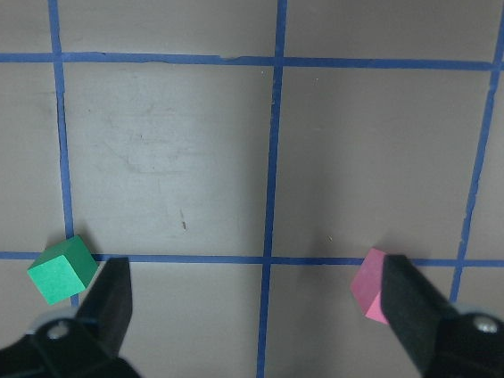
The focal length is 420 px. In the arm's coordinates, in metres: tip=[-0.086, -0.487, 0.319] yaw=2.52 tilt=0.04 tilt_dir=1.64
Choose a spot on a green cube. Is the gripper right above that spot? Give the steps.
Green cube: at (61, 269)
Spot straight below the gripper: (235, 130)
Offset right in the image ≈ -0.193 m
Offset up in the image ≈ -0.143 m
Image right, in the arm's axes = (cos(yaw), sin(yaw)) = (cos(2.52), sin(2.52)) = (-0.813, 0.582)
Image up, in the arm's axes = (-sin(yaw), cos(yaw)) = (-0.582, -0.813)
Move = offset right * image right + offset up * image up = -0.193 * (-0.813, 0.582) + (-0.143) * (-0.582, -0.813) = (0.240, 0.004) m
Goal = tip + move = (-0.086, -0.487) + (0.240, 0.004) = (0.154, -0.483) m
Length of the move = sqrt(0.240^2 + 0.004^2) = 0.240 m
Lined up (within 0.02 m)? 0.240 >= 0.02, so no
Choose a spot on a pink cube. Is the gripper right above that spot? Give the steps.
Pink cube: at (371, 284)
Spot straight below the gripper: (235, 130)
Offset right in the image ≈ 0.155 m
Offset up in the image ≈ -0.179 m
Image right, in the arm's axes = (cos(yaw), sin(yaw)) = (cos(2.52), sin(2.52)) = (-0.813, 0.582)
Image up, in the arm's axes = (-sin(yaw), cos(yaw)) = (-0.582, -0.813)
Move = offset right * image right + offset up * image up = 0.155 * (-0.813, 0.582) + (-0.179) * (-0.582, -0.813) = (-0.022, 0.236) m
Goal = tip + move = (-0.086, -0.487) + (-0.022, 0.236) = (-0.108, -0.251) m
Length of the move = sqrt((-0.022)^2 + 0.236^2) = 0.237 m
Lined up (within 0.02 m)? 0.237 >= 0.02, so no
